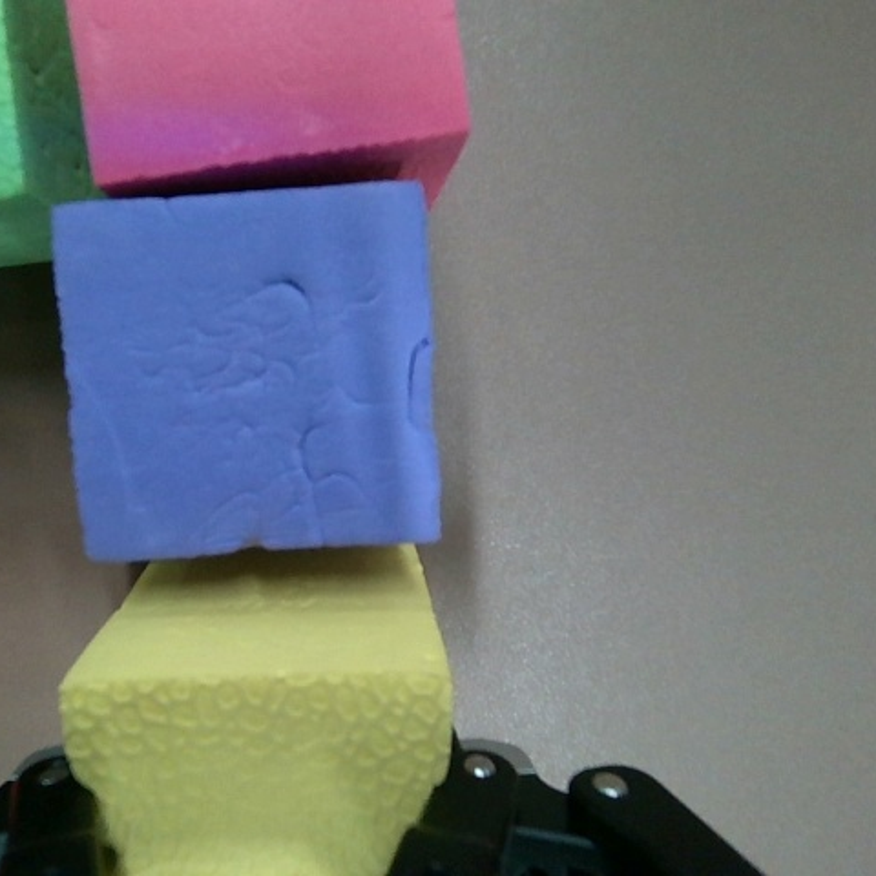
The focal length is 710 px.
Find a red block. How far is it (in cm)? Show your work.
Position in the image: (208, 95)
Opposite edges: (83, 101), (466, 101)
Apparent size = 466 - 83 = 383 px
True size: about 6.0 cm
Depth = focal length * true size / apparent size = 710 * 6.0 / 383 = 11.1 cm
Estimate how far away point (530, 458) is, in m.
0.17
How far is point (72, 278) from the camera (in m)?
0.11
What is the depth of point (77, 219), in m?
0.11
